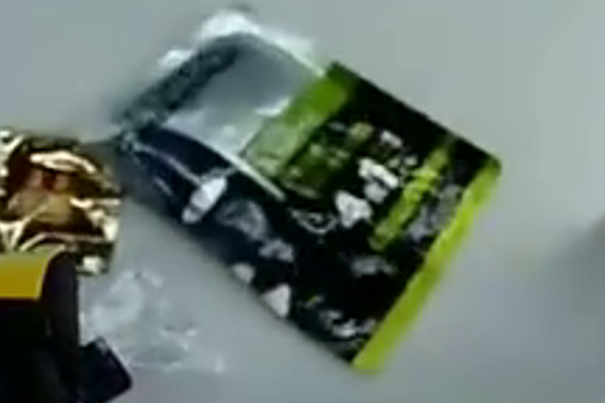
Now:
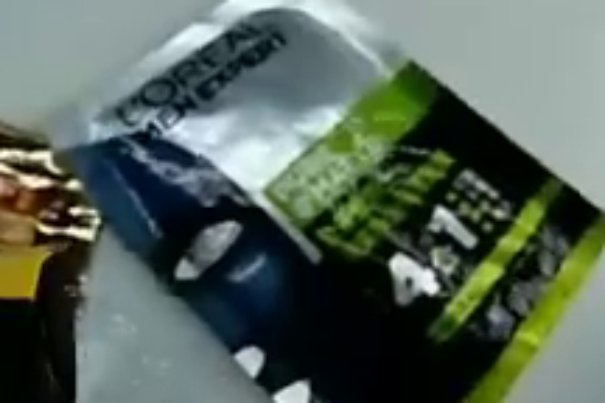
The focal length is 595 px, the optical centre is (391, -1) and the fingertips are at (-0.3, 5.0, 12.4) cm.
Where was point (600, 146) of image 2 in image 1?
[500, 109]
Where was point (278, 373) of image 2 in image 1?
[265, 279]
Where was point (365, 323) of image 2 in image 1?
[322, 239]
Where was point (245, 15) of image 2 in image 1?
[210, 40]
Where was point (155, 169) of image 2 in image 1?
[159, 150]
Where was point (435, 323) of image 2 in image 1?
[373, 236]
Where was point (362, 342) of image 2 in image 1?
[322, 253]
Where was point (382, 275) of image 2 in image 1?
[330, 206]
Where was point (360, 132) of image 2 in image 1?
[303, 112]
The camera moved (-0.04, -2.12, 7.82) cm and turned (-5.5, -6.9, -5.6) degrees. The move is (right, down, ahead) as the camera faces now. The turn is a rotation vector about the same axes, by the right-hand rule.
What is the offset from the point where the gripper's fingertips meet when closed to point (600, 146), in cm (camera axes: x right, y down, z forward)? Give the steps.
Match in image 1: (500, 109)
Lens distortion: too large to triangulate
Estimated depth ≈ 20.8 cm
Right of the camera ≈ 7.8 cm
Down from the camera ≈ 5.5 cm
From the fingertips = (right, down, depth) - fingertips = (7.8, 5.5, 20.8) - (-0.3, 5.0, 12.4) = (8.1, 0.5, 8.4) cm
Between the fingers? no
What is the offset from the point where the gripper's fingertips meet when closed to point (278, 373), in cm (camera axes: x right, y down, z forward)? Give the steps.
Match in image 1: (265, 279)
Lens distortion: too large to triangulate
Estimated depth ≈ 13.8 cm
Right of the camera ≈ -3.1 cm
Down from the camera ≈ 10.3 cm
From the fingertips = (right, down, depth) - fingertips = (-3.1, 10.3, 13.8) - (-0.3, 5.0, 12.4) = (-2.8, 5.3, 1.4) cm
Between the fingers? no
